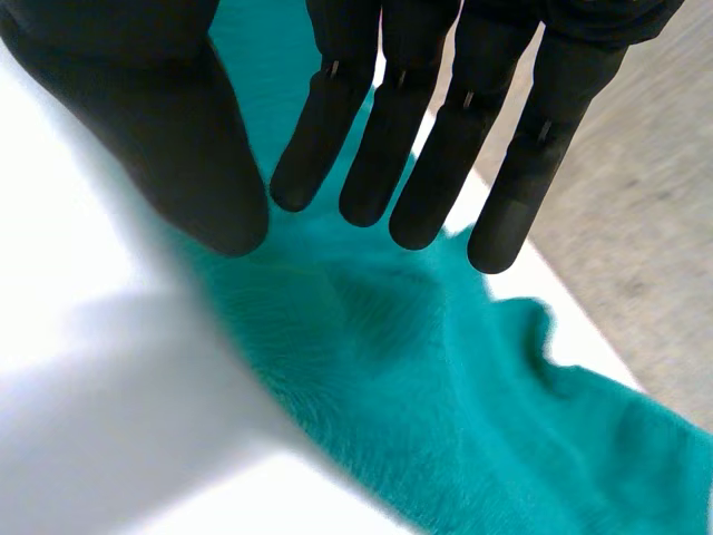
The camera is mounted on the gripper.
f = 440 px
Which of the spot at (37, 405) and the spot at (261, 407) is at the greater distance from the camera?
the spot at (261, 407)
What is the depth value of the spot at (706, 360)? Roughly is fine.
approximately 53cm
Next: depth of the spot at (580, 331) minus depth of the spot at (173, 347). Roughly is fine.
approximately 37cm
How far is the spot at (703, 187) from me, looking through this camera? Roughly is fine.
approximately 52cm
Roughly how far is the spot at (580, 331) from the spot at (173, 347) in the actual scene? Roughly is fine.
approximately 51cm
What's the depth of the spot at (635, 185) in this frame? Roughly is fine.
approximately 57cm
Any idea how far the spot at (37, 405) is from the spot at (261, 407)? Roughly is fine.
approximately 7cm
